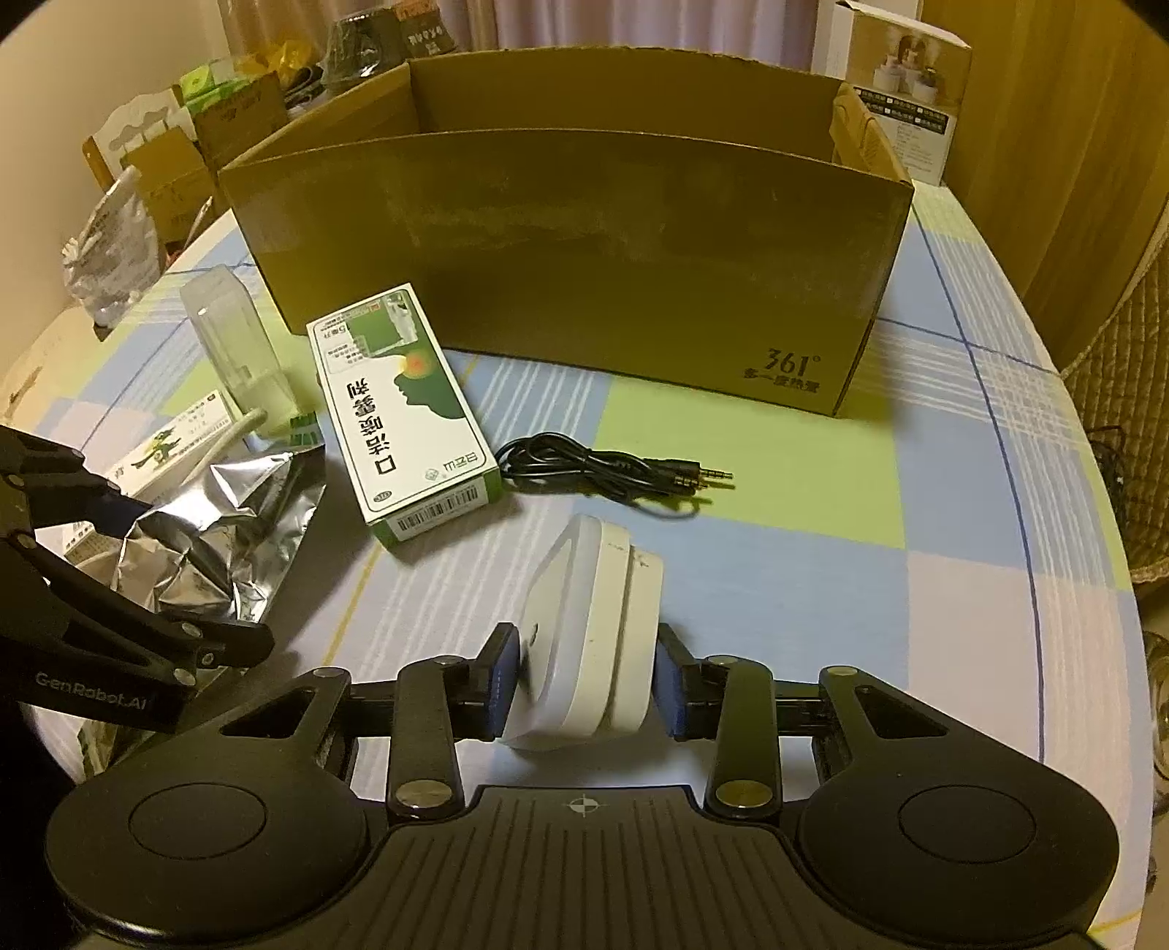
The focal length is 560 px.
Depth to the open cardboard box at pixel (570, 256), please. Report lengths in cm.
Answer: Approximately 20.9 centimeters.
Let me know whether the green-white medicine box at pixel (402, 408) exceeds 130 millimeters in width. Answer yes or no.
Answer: No.
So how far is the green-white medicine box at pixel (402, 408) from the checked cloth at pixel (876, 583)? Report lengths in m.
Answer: Roughly 0.204 meters.
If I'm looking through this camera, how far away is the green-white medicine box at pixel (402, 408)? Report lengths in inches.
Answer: It's roughly 8.2 inches from the lens.
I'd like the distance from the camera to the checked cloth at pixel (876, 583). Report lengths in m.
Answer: Roughly 0.202 meters from the viewpoint.
